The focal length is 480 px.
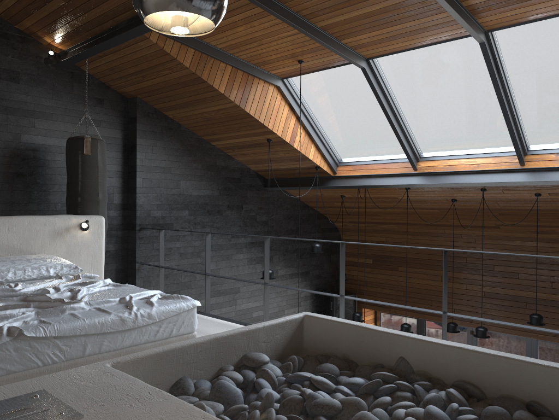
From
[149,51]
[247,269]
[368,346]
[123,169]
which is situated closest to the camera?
[368,346]

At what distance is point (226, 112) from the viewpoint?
6.11 metres

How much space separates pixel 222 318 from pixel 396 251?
4674 millimetres

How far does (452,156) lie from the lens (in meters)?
6.07

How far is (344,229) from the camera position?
9.57 meters

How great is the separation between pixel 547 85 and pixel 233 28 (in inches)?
126

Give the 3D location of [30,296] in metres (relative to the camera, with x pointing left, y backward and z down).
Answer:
(1.51, -2.94, 0.53)

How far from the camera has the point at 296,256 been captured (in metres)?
8.74

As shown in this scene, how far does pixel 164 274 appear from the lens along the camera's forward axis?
6.70 meters

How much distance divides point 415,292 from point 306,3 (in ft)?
19.4

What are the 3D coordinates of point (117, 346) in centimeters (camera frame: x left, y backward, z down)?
(87, -261, 74)

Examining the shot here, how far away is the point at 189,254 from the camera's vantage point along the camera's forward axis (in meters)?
7.00

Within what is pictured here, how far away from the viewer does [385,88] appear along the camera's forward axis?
5.70m

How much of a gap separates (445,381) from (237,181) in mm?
5732

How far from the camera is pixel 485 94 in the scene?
5.22 metres

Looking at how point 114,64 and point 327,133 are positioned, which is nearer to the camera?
point 114,64

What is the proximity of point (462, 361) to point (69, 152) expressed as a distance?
4.51m

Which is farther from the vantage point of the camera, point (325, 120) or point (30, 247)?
point (325, 120)

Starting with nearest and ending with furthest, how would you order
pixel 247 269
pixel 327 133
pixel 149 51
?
pixel 149 51
pixel 327 133
pixel 247 269

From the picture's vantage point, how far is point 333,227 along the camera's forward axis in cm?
957

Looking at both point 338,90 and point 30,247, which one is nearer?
point 30,247

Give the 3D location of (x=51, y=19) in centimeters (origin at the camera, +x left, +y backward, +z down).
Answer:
(238, -506, -198)

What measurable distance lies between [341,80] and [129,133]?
287 cm
